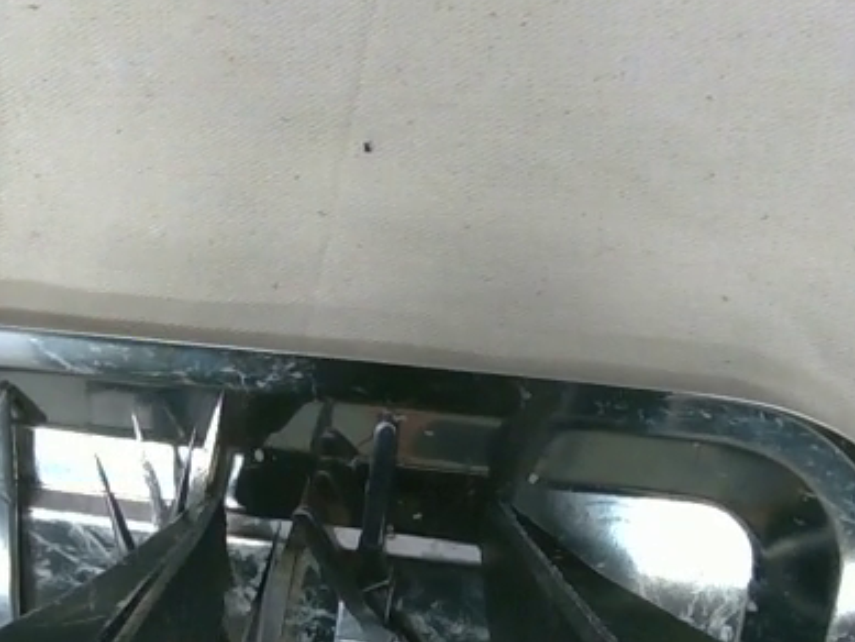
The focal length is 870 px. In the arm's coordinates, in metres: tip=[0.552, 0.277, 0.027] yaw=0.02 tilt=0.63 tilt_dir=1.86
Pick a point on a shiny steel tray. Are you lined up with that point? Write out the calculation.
Shiny steel tray: pixel (746, 517)
Spot straight below the gripper: (356, 517)
Offset right in the picture ≈ 0.064 m
Offset up in the picture ≈ 0.005 m
Picture right, in the arm's axes = (cos(yaw), sin(yaw)) = (cos(0.02), sin(0.02)) = (1.000, 0.020)
Picture up, in the arm's axes = (-sin(yaw), cos(yaw)) = (-0.020, 1.000)
Move = offset right * picture right + offset up * picture up = 0.064 * (1.000, 0.020) + 0.005 * (-0.020, 1.000) = (0.064, 0.006) m
New position = tip + move = (0.552, 0.277) + (0.064, 0.006) = (0.616, 0.283) m
Distance to move = sqrt(0.064^2 + 0.006^2) = 0.064 m
Lined up (within 0.02 m)? 0.064 >= 0.02, so no
